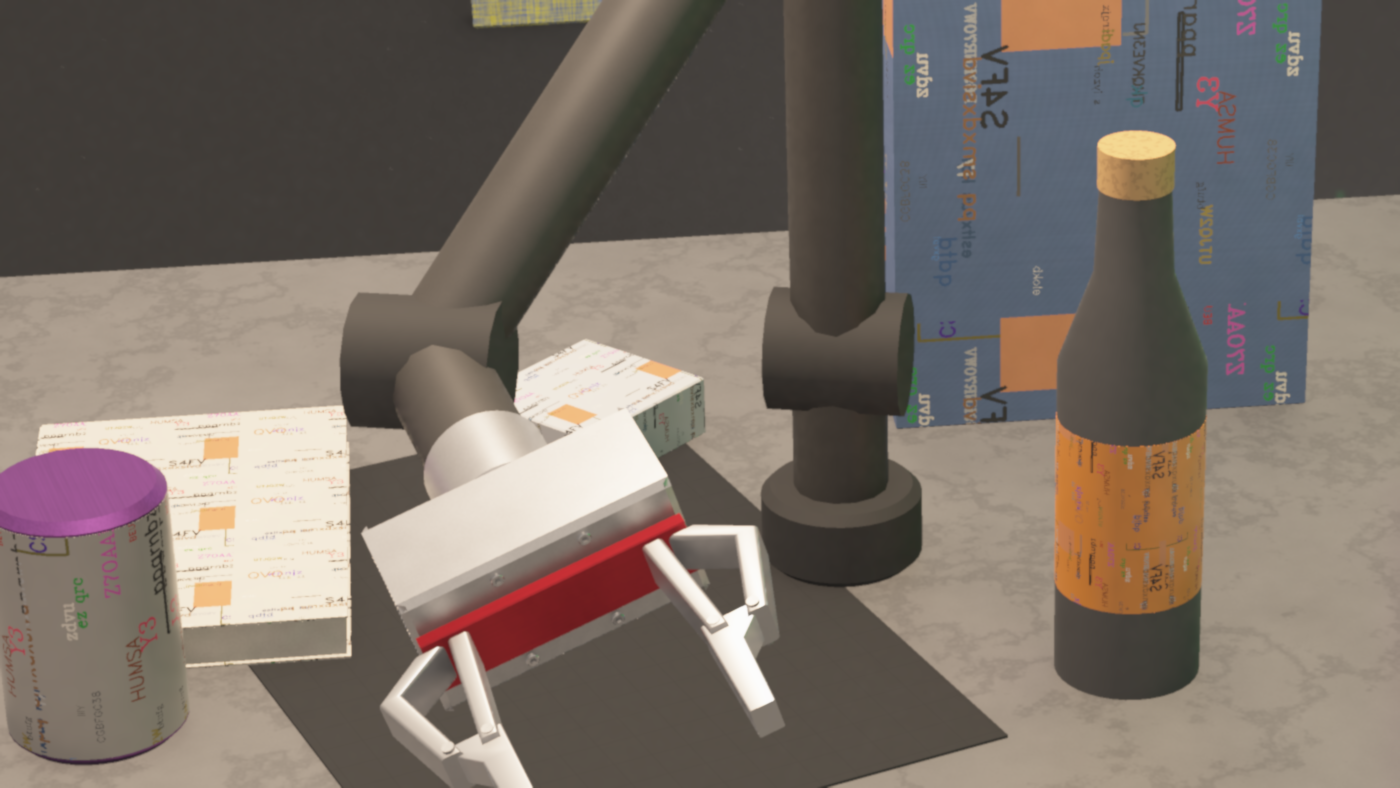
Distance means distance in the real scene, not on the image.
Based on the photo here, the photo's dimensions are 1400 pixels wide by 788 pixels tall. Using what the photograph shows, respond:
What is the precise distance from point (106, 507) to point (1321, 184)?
2410mm

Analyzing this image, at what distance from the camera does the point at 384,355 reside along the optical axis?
146.9cm

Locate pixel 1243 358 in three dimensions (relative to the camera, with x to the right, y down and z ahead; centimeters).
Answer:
(25.5, -1.7, 179.9)

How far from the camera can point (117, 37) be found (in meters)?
4.241

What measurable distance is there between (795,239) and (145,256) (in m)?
2.145

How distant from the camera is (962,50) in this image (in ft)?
5.649

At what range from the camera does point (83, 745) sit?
5.034 ft

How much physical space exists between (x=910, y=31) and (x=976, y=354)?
16.4cm

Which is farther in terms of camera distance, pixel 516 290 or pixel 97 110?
pixel 97 110

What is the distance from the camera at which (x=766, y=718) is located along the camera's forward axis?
1.290m

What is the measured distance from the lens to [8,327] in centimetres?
193.8

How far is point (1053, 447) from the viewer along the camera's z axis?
177.8 cm

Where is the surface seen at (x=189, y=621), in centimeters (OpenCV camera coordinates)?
(-21.3, 9.5, 160.6)

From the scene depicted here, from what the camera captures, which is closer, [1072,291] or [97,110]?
[1072,291]

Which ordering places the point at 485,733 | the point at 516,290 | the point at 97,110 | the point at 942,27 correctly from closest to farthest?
1. the point at 485,733
2. the point at 516,290
3. the point at 942,27
4. the point at 97,110

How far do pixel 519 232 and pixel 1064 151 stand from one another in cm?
35.9

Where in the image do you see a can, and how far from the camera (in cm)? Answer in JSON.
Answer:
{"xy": [89, 607], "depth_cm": 150.9}

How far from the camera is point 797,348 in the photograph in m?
1.620
